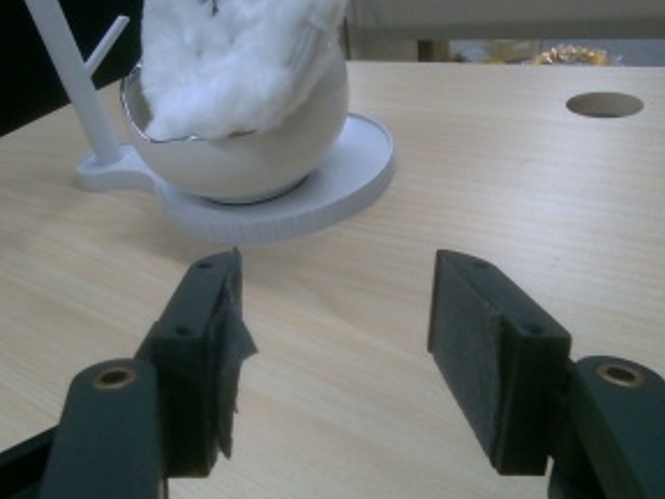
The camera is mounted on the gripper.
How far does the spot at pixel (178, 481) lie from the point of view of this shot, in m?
0.180 m
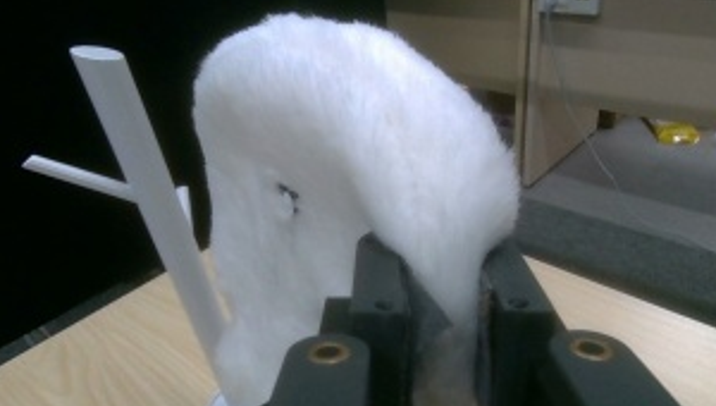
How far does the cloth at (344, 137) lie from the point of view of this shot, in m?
0.088 m
